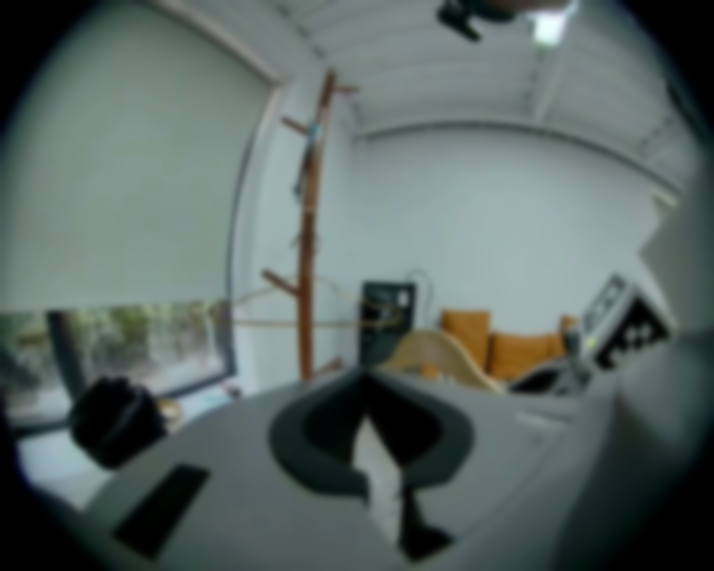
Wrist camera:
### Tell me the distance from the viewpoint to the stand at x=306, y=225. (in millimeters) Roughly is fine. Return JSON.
{"result_mm": 296}

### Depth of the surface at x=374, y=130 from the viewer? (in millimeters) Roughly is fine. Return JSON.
{"result_mm": 1520}

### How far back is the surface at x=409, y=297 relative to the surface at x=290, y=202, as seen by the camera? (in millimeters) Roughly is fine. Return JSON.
{"result_mm": 174}

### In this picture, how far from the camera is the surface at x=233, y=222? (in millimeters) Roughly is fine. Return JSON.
{"result_mm": 837}

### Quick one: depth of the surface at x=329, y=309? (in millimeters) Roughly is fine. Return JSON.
{"result_mm": 1456}

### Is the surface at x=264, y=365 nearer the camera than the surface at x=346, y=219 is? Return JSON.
{"result": true}

